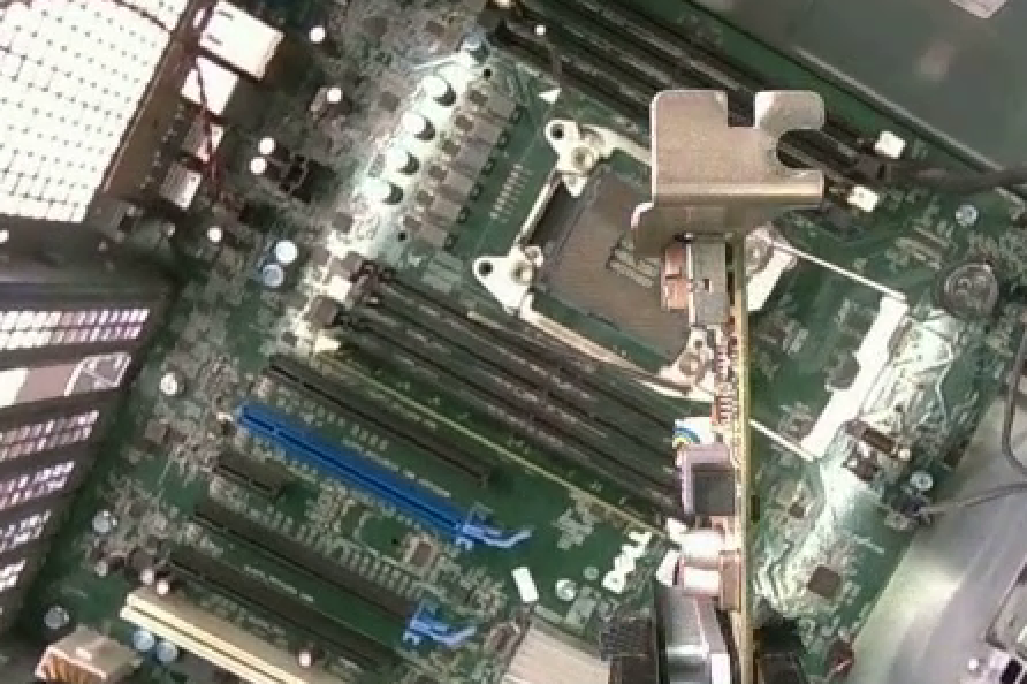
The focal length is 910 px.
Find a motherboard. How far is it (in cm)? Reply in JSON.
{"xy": [385, 500], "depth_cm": 33.6}
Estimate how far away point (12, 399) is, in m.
0.266
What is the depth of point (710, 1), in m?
0.318
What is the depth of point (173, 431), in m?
0.334
